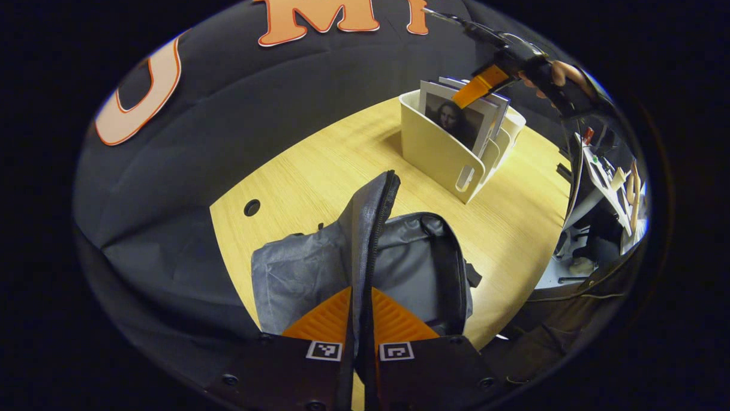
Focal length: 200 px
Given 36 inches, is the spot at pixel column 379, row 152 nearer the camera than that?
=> Yes
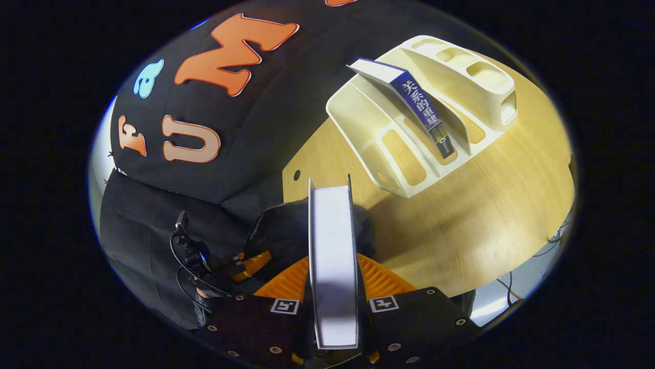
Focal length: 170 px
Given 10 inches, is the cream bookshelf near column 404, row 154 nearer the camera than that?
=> No
